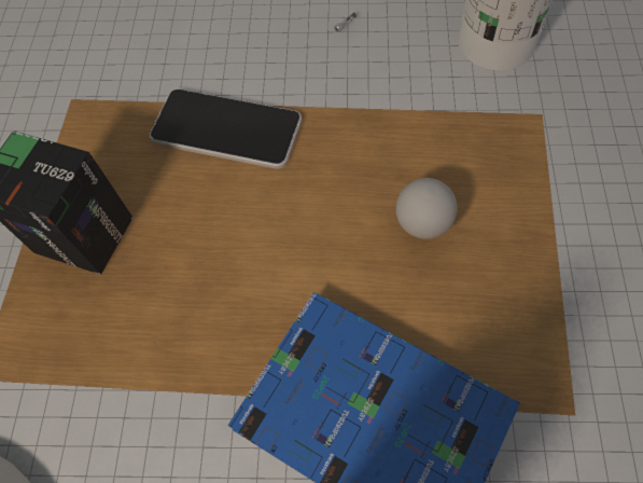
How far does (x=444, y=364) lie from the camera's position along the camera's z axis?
1.653 feet

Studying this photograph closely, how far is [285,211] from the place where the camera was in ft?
1.982

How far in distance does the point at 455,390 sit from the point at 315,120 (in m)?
0.321

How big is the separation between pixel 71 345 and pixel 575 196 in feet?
1.634

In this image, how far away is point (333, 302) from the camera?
53.6 cm

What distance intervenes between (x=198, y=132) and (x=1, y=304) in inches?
9.94

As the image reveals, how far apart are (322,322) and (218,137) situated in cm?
23.9

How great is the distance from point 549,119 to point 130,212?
1.464ft

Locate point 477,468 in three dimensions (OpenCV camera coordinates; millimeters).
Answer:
(121, 175, 466)

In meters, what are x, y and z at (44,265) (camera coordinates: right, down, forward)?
(-0.266, 0.023, 0.591)

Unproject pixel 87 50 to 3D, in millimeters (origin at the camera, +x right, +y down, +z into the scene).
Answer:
(-273, -224, 719)

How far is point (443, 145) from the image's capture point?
631 millimetres

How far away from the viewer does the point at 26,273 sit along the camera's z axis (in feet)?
1.931

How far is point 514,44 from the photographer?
64.0 cm

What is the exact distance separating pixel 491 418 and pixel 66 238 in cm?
38.1

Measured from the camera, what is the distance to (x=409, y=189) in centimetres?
55.0

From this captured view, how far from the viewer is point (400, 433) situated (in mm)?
481

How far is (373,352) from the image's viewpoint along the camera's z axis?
1.681ft
